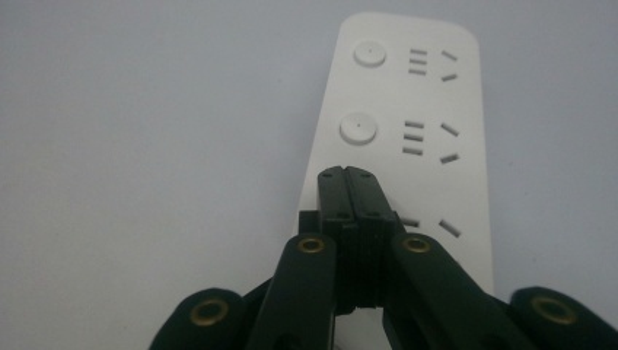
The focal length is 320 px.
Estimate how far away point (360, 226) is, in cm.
7.2
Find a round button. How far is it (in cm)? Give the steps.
Pixel: (359, 127)
Opposite edges: (340, 129), (376, 129)
Size in the image = 376 - 340 = 36 px
Physical size ≈ 1.4 cm
Distance from the camera = focal length * physical size / size in the image = 320 * 1.4 / 36 = 12.4 cm
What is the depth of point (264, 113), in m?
0.17
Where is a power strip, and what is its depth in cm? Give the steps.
Pixel: (400, 123)
Opposite edges: (318, 123), (484, 161)
Size in the image = sqrt((484 - 318)^2 + (161 - 123)^2) = 170 px
Physical size ≈ 6.5 cm
Distance from the camera = focal length * physical size / size in the image = 320 * 6.5 / 170 = 12.2 cm
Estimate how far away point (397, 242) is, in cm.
7.0
